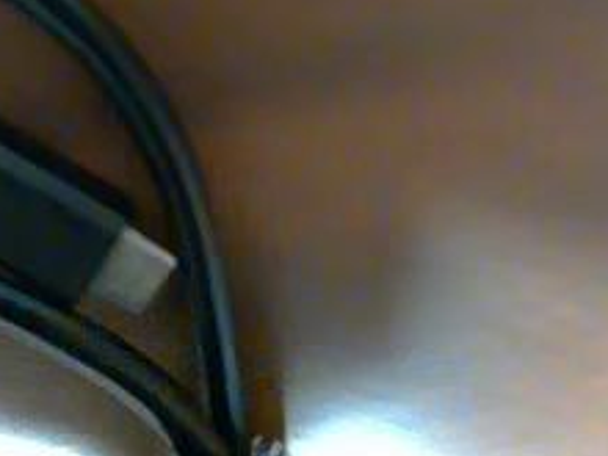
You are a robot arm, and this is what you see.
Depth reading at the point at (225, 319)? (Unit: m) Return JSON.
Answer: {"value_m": 0.085}
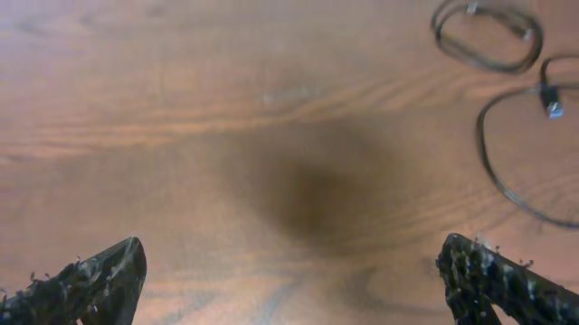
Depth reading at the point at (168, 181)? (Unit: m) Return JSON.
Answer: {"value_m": 0.334}
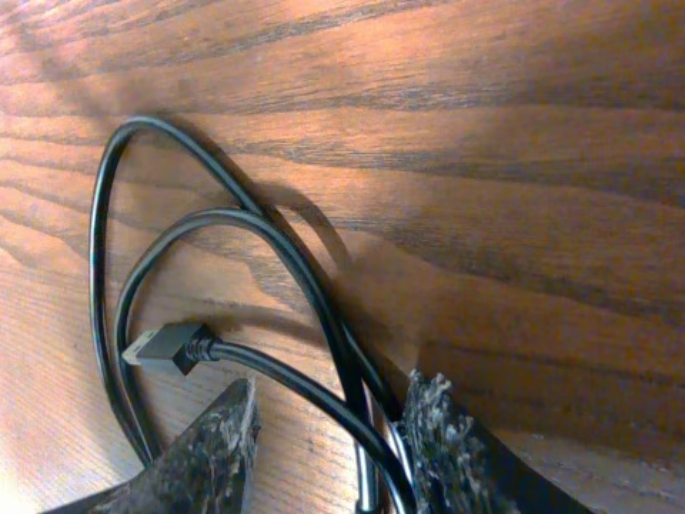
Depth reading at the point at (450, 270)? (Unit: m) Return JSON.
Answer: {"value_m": 0.085}
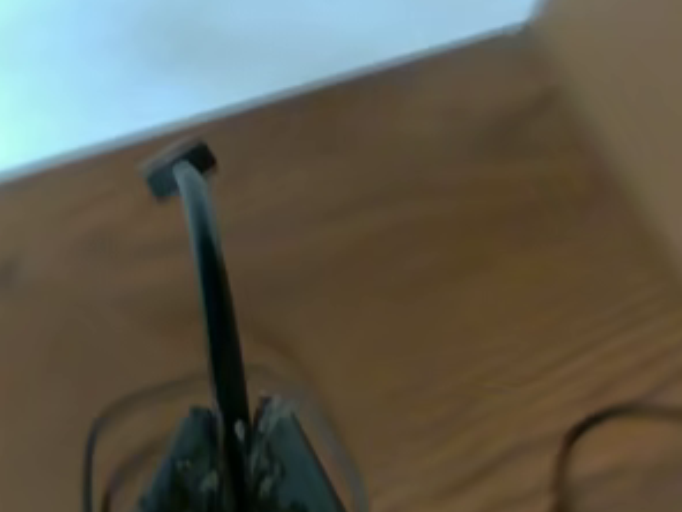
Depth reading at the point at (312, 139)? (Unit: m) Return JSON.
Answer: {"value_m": 0.579}
